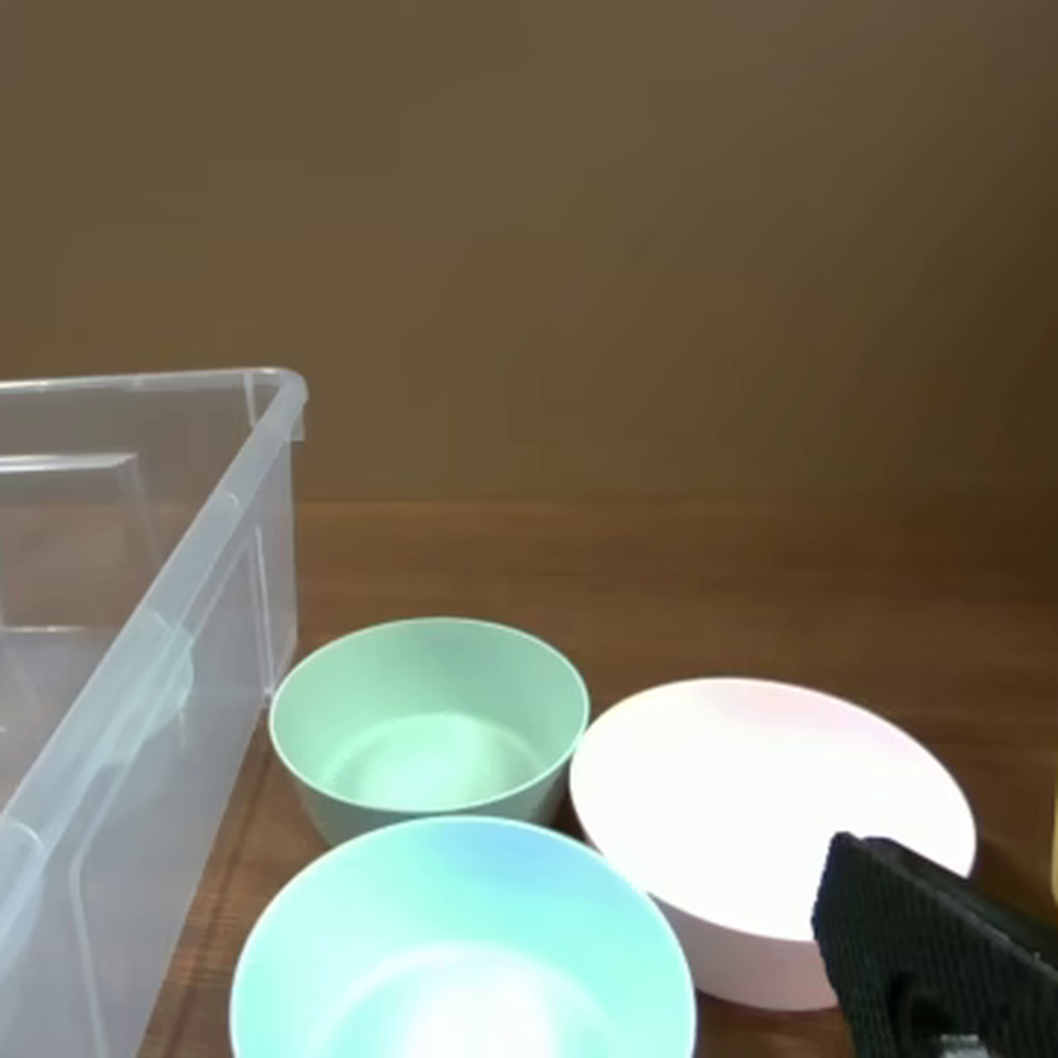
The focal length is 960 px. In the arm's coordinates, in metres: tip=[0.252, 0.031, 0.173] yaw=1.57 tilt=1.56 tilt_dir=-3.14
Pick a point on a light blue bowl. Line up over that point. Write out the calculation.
Light blue bowl: at (459, 941)
Spot straight below the gripper: below the picture
Gap right in the picture ≈ 0.008 m
Gap up in the picture ≈ 0.148 m
Picture right, in the arm's axes = (cos(yaw), sin(yaw)) = (cos(1.57), sin(1.57)) = (0.001, 1.000)
Picture up, in the arm's axes = (-sin(yaw), cos(yaw)) = (-1.000, 0.001)
Move = gap right × picture right + gap up × picture up = 0.008 × (0.001, 1.000) + 0.148 × (-1.000, 0.001) = (-0.148, 0.008) m
Goal = tip + move = (0.252, 0.031) + (-0.148, 0.008) = (0.104, 0.039) m
Length of the move = √((-0.148)² + 0.008²) = 0.148 m
Lined up before moving (within 0.02 m)? 0.148 ≥ 0.02, so no
